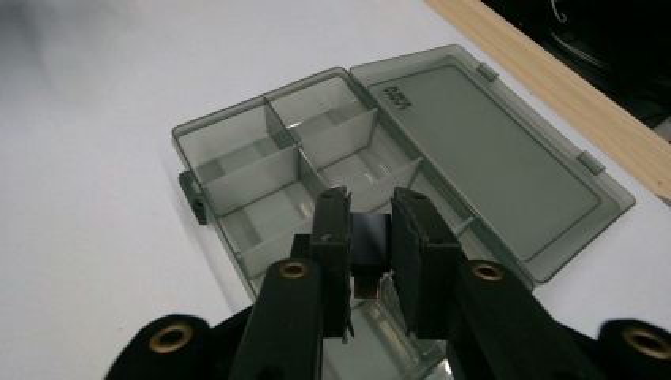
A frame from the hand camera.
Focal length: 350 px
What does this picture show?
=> A black two-fingered gripper holds a small dark object over an open, translucent grey compartment box on a white surface.
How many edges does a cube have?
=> A cube has 12 edges.
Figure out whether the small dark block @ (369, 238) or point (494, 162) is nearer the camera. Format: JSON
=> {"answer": "small dark block @ (369, 238)"}
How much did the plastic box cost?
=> I can't tell its price from the photo.
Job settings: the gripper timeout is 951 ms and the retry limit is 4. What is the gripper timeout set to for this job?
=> 951 ms
